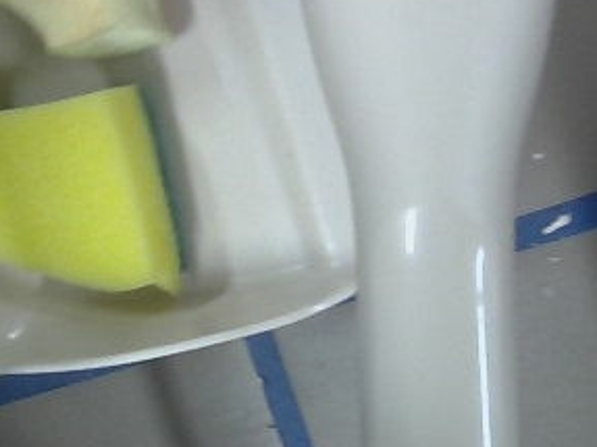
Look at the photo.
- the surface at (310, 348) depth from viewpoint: 0.292 m
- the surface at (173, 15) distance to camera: 0.276 m
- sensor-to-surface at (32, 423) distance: 0.319 m
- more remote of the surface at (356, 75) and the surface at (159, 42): the surface at (159, 42)
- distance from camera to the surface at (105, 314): 0.286 m
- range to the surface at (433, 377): 0.130 m
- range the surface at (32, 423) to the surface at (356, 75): 0.225 m
